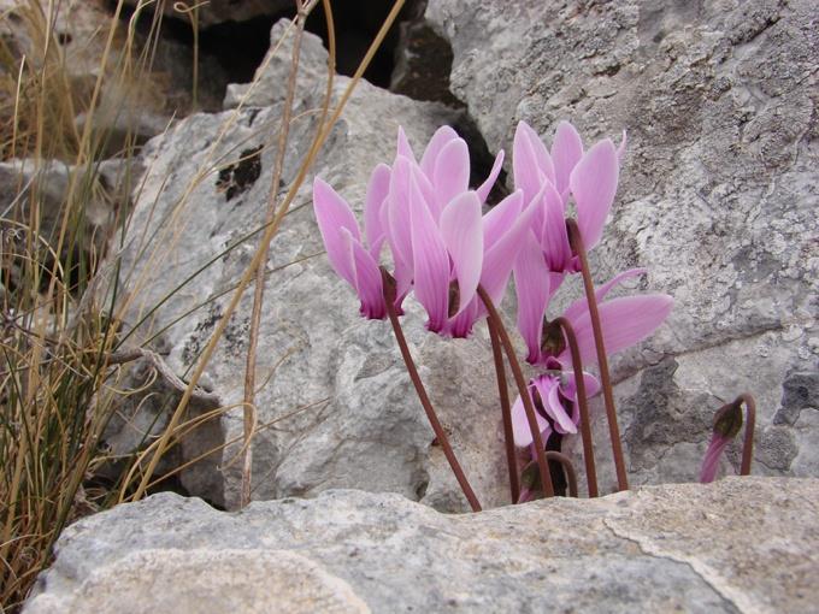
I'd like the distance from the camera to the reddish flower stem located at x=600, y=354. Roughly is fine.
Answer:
Roughly 23 cm.
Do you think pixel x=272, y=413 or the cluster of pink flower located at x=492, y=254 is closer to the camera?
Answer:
The cluster of pink flower located at x=492, y=254 is nearer.
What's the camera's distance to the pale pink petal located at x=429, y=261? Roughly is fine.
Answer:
Somewhere near 22 cm.
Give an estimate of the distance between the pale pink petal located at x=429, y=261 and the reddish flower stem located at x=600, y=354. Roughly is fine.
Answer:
About 3 cm, straight-line.
